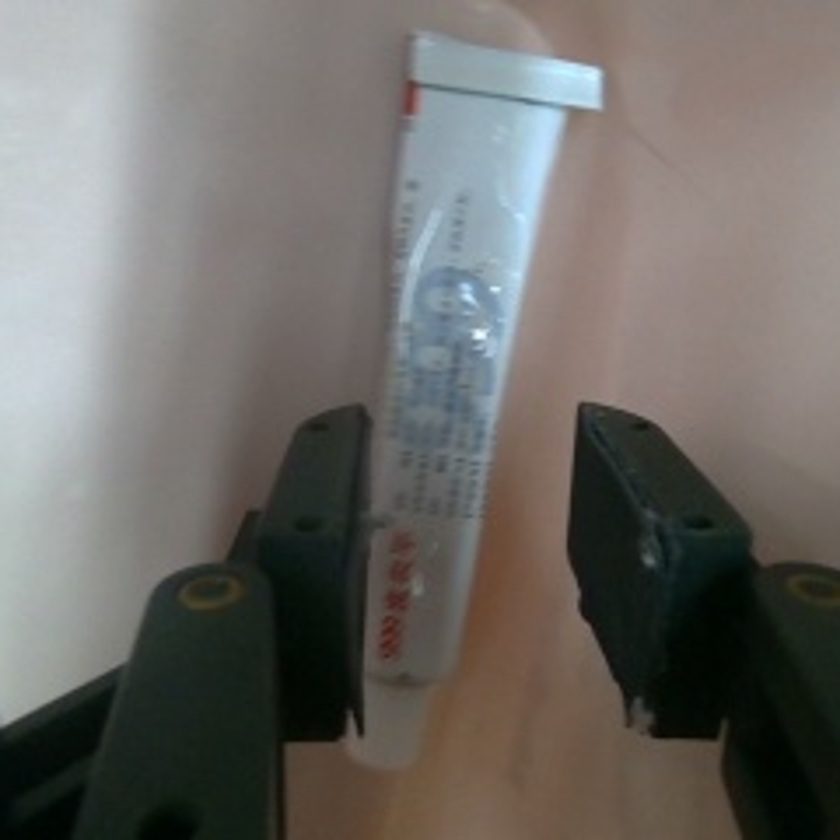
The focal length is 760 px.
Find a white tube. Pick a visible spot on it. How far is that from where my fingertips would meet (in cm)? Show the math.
Where the fingertips would meet: pixel (464, 470), depth: about 11.4 cm
White tube: pixel (488, 96), depth: about 13.2 cm
Ahead = object depth - fingertip depth = 13.2 - 11.4 = 1.8 cm
Right of the fingertips: about 0.6 cm
Down from the fingertips: about -6.4 cm
Total distance = sqrt(ahead^2 + right^2 + down^2) = sqrt(1.8^2 + 0.6^2 + (-6.4)^2) = 6.7 cm
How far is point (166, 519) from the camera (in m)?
0.131
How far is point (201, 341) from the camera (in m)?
0.128
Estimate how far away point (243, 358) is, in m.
0.131
